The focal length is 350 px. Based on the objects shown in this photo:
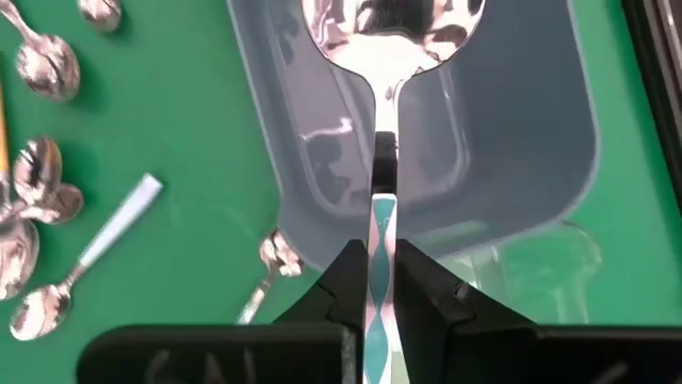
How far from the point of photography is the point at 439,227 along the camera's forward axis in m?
0.229

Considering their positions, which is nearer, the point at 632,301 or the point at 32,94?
the point at 32,94

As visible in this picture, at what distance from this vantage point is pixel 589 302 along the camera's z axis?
1.047ft

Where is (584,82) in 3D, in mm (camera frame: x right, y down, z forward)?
(135, -62, 191)

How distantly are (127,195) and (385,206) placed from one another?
0.258 metres

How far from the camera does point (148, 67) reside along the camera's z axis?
0.277m

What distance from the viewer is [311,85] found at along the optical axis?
28.6 cm

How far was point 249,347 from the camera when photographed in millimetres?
35

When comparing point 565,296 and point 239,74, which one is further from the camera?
point 565,296

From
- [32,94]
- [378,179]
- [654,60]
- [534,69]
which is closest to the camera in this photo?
[378,179]

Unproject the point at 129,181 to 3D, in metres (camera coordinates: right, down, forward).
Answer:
(-0.172, -0.010, 0.277)

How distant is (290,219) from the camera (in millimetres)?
197

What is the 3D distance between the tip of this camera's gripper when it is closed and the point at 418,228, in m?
0.138

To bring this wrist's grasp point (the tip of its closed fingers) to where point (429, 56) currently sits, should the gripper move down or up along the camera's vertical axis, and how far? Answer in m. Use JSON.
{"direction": "up", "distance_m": 0.062}

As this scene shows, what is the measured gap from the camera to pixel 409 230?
24.3 centimetres

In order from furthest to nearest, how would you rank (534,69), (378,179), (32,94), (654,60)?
(654,60) → (32,94) → (534,69) → (378,179)

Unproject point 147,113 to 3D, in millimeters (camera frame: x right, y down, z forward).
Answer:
(-157, -65, 277)

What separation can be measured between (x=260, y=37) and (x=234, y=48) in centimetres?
2.9

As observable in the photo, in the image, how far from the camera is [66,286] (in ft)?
0.888

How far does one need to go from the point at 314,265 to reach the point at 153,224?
0.177 meters

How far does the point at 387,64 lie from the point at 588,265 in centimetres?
32.0

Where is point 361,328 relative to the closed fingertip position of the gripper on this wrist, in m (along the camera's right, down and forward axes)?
(-0.007, 0.005, -0.049)

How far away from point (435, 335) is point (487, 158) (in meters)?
0.245

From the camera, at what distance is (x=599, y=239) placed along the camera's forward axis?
1.048ft

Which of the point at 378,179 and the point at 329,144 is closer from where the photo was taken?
the point at 378,179

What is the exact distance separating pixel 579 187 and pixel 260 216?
0.736ft

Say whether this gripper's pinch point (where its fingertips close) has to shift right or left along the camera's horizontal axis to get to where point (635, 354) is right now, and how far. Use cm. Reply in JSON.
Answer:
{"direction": "right", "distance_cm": 1.9}
